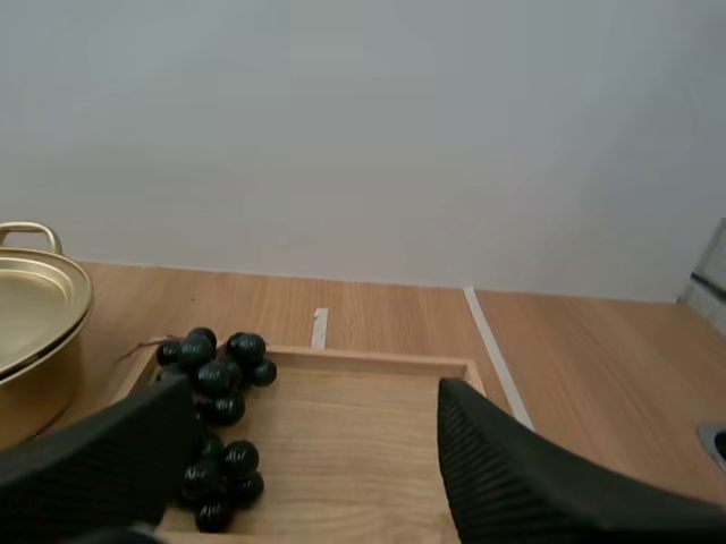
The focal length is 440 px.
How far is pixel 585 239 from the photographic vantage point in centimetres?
48.4

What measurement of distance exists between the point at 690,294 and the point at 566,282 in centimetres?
15.4

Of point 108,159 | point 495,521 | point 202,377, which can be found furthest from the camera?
point 108,159

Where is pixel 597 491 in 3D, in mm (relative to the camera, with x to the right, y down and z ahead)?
(32, 30, 60)

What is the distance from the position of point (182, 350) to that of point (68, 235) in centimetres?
29.7

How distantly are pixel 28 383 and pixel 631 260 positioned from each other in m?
0.564

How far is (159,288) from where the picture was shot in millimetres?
452

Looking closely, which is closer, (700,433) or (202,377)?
(202,377)

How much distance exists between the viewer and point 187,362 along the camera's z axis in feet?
0.888

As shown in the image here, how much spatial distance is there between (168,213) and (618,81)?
459 mm

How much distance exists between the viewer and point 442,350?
407 millimetres

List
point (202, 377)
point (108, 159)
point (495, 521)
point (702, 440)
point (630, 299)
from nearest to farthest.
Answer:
point (495, 521)
point (202, 377)
point (702, 440)
point (108, 159)
point (630, 299)

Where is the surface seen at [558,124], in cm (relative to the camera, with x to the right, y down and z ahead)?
(18.6, -14.7, 42.2)

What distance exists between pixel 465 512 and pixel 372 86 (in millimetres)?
383

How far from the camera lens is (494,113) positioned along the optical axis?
0.415 meters

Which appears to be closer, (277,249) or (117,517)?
(117,517)

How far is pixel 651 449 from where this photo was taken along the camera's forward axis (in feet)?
1.075

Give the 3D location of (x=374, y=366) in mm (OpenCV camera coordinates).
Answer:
(7, 73, 356)

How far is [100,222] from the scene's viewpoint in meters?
0.462

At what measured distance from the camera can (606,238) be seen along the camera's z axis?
0.484 m

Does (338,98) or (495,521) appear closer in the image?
(495,521)

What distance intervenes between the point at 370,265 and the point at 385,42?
223mm

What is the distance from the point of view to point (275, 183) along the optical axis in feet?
1.458
